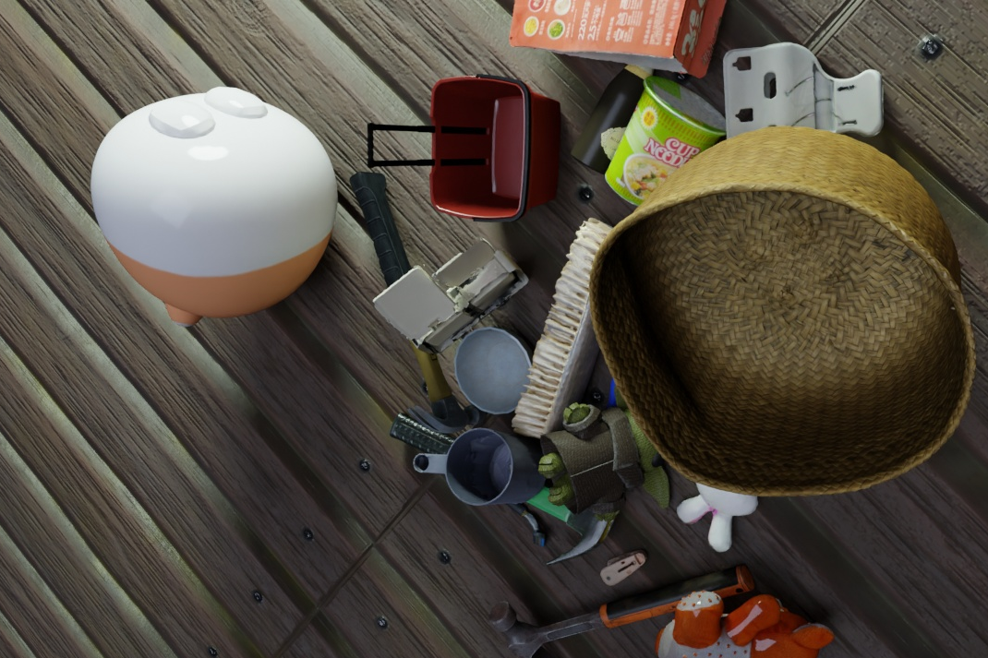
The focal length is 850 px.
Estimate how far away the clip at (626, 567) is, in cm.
100.1
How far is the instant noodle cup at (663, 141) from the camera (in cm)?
85.6
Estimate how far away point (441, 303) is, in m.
0.894
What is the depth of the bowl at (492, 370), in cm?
101.5
